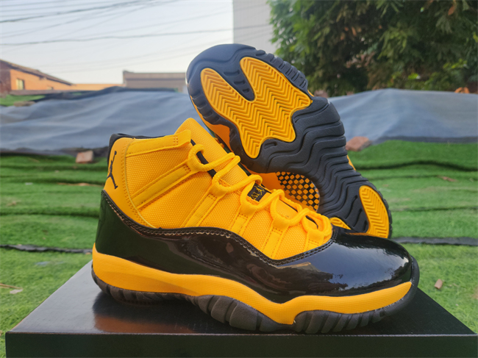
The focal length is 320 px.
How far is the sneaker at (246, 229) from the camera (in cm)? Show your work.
Opposite edges: (101, 194), (417, 271)
Real size across the line of sight ≈ 29.2 cm
Apparent size = √((417 - 101)² + (271 - 194)²) = 325 px
Distance from the camera = focal length · real size / apparent size = 320 · 29.2 / 325 = 28.8 cm
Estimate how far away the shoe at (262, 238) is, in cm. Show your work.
Opposite edges: (101, 195), (418, 272)
Real size across the line of sight ≈ 29.3 cm
Apparent size = √((418 - 101)² + (272 - 195)²) = 326 px
Distance from the camera = focal length · real size / apparent size = 320 · 29.3 / 326 = 28.8 cm
